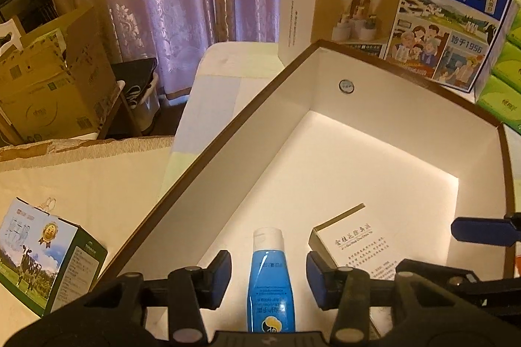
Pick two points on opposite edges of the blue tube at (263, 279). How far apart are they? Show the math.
Real size ≈ 3.6 cm
Edge pixels: (249, 280), (290, 279)
Size in pixels = √((290 − 249)² + (280 − 279)²) = 41 px
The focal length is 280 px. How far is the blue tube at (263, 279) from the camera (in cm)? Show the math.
Distance from the camera = focal length × real size / size in pixels = 280 × 3.6 / 41 = 24.6 cm
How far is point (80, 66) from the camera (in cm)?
65.8
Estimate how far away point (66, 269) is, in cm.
39.9
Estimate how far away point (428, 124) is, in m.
0.293
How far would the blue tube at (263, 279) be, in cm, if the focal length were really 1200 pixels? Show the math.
Distance from the camera = focal length × real size / size in pixels = 1200 × 3.6 / 41 = 105.4 cm
